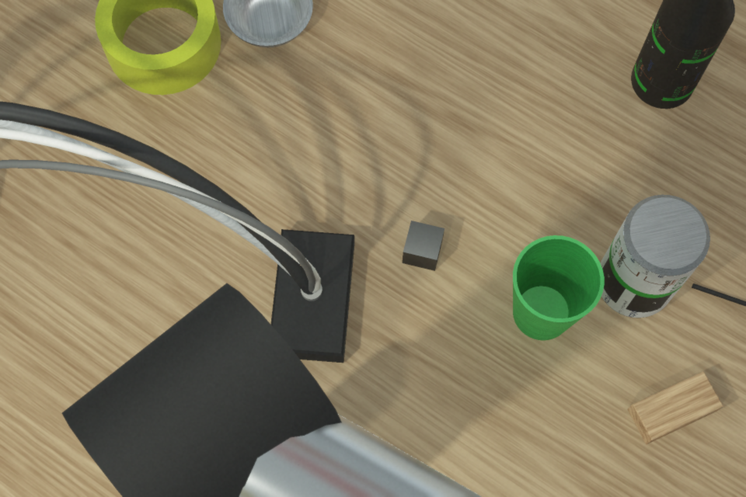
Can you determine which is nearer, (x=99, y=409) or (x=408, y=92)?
(x=99, y=409)

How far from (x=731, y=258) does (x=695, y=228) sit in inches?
5.48

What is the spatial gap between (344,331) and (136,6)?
1.200ft

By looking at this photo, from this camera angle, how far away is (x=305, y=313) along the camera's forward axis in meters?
0.978

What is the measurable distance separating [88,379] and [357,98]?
342mm

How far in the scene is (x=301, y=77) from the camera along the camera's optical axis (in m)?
1.080

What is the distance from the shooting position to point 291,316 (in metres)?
0.977

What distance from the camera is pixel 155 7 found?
3.612ft

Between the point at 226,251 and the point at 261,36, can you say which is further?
the point at 261,36

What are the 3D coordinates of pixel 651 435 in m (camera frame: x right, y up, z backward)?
(0.223, -0.150, -0.949)

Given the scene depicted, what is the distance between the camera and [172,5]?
1098 millimetres

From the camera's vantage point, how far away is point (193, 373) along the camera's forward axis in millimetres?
480

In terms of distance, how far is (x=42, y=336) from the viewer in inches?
39.25

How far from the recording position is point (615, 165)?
1051mm

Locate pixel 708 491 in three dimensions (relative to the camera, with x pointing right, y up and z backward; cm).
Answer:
(27.1, -19.6, -95.6)

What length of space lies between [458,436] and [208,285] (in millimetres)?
247

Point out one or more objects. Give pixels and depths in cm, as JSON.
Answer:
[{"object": "block", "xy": [674, 408], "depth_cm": 95.6}, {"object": "cube", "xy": [423, 245], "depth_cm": 99.4}]

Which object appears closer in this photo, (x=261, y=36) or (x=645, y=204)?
(x=645, y=204)
